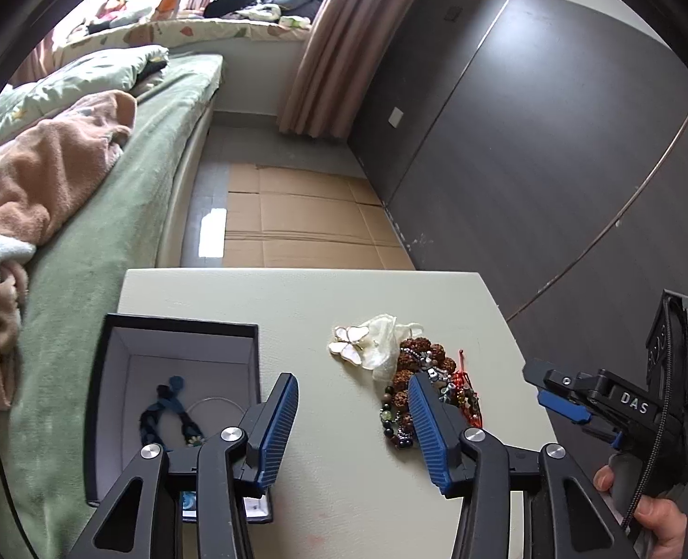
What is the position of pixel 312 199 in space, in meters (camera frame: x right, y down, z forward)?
(-0.129, -0.330, 1.139)

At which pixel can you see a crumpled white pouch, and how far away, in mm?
(384, 345), 235 mm

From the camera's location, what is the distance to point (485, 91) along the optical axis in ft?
2.29

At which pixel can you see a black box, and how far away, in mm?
(117,354), 142 mm

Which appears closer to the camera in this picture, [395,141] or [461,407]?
[461,407]

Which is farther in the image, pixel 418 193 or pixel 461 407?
pixel 418 193

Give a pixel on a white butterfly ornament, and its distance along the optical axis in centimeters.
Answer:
(352, 345), 24.1 centimeters

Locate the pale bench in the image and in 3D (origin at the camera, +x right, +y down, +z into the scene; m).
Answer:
(349, 303), at (0.006, 0.024, 0.275)

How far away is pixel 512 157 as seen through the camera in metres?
0.65

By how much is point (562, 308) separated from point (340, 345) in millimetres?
594

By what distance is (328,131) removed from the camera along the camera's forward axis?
149.5cm

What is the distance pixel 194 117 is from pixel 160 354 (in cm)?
72.6

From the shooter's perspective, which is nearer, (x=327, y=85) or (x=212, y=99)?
(x=212, y=99)

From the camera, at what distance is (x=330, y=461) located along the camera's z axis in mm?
175

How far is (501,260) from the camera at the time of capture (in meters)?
0.71

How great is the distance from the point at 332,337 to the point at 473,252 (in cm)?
70.2

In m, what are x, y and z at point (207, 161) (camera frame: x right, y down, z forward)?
(-0.609, -0.540, 1.100)

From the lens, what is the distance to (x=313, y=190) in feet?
3.88

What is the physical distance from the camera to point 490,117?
703mm

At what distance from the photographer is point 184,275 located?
231 mm

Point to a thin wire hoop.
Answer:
[215,403]

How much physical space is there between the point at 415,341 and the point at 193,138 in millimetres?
856
